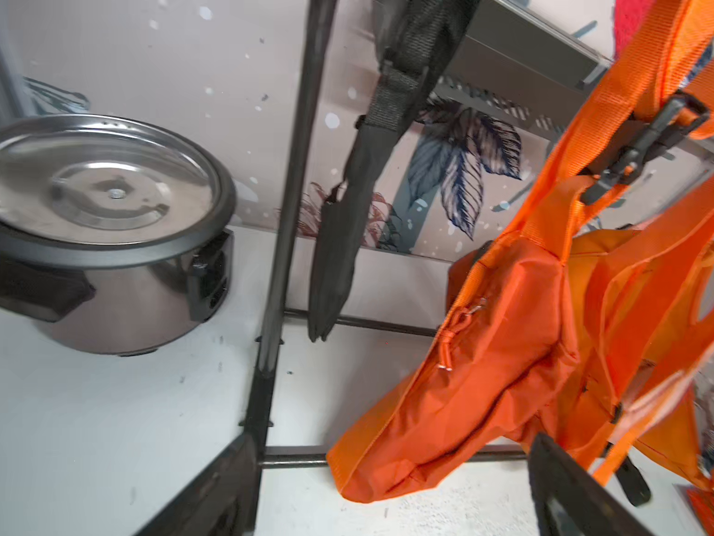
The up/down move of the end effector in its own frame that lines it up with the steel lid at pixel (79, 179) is 2.8cm up.
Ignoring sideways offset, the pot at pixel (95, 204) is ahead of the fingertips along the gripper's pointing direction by 21.4cm.
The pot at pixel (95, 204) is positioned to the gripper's left.
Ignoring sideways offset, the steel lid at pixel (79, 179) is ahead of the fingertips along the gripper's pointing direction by 23.7cm.
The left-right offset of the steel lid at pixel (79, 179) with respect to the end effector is 29.3cm to the left.
